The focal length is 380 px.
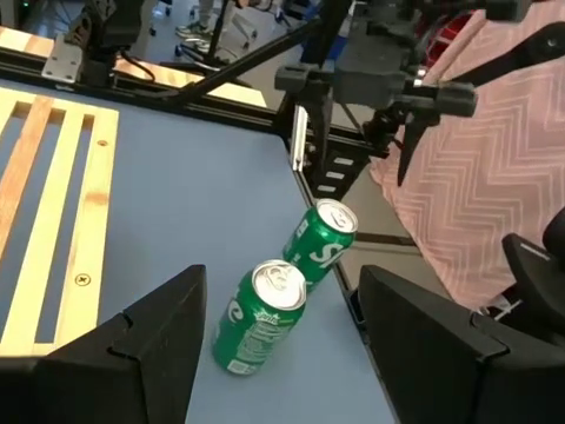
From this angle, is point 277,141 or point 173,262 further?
point 277,141

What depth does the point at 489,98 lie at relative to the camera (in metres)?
2.068

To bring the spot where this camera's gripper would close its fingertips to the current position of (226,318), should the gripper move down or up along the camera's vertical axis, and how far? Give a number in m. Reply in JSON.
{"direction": "down", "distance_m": 0.085}

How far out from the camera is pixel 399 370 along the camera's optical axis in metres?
0.086

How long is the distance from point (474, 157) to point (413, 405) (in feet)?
7.638

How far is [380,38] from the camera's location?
1.110 ft

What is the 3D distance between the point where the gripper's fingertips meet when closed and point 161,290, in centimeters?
3.7

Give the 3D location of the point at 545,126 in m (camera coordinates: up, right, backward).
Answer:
(0.380, 1.164, -1.796)

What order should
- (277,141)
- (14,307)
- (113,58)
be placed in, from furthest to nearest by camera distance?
(277,141) → (113,58) → (14,307)

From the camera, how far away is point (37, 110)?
31.4 cm

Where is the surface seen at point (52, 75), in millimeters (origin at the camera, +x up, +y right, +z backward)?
(235, -397, -622)

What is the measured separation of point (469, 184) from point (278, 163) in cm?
176.0

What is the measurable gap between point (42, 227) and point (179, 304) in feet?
0.687

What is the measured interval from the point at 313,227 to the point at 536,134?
1.819 metres

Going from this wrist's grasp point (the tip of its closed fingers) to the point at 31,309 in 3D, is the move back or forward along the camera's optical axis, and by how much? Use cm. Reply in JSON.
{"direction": "forward", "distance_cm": 9.0}

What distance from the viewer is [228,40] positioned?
3.372 metres

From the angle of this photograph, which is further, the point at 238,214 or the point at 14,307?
the point at 238,214

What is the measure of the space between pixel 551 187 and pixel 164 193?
1832 millimetres

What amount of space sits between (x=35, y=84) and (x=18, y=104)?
15.10 inches

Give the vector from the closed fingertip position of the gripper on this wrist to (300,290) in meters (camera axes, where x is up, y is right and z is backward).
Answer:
(-0.053, 0.016, -0.248)

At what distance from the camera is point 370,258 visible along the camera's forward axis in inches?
87.75

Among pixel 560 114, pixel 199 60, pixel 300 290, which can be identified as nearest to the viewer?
pixel 300 290

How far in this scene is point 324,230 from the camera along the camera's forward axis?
17.28 inches

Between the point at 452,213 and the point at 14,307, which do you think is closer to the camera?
the point at 14,307

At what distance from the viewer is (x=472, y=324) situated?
7.2cm

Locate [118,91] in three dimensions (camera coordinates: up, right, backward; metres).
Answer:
(0.222, -0.302, -0.674)

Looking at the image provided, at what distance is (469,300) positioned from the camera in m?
2.192
